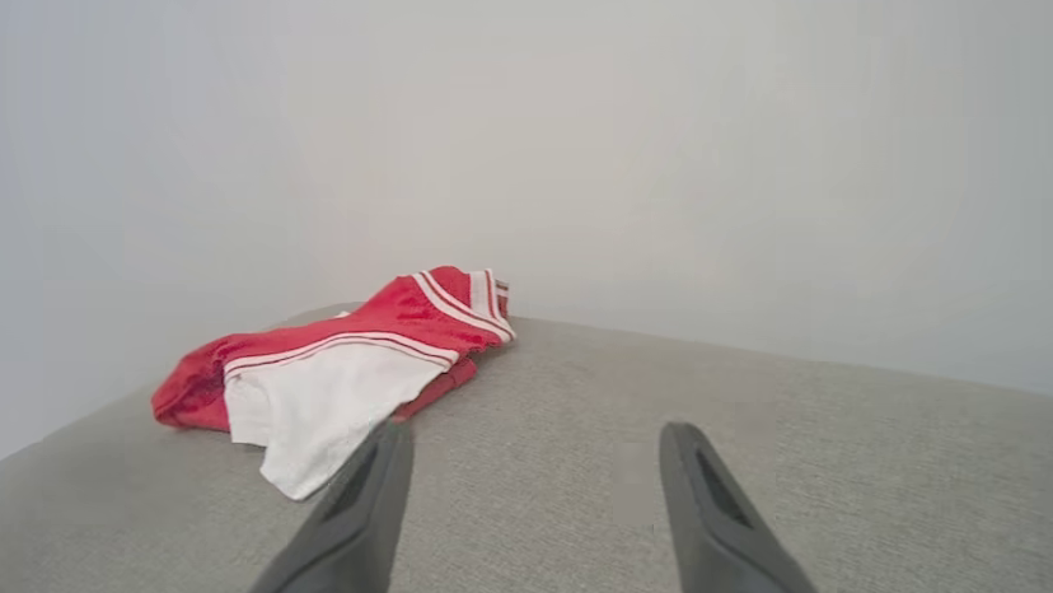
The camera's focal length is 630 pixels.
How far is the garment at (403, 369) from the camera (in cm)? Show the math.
Actual size ≈ 20.5 cm
Edge pixels: (226, 431), (514, 331)
Apparent size = √((514 − 226)² + (431 − 331)²) = 305 px
Distance = focal length × actual size ÷ apparent size = 630 × 20.5 ÷ 305 = 42.3 cm
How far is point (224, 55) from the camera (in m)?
0.700
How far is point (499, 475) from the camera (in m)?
0.326
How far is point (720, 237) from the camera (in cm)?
57.4
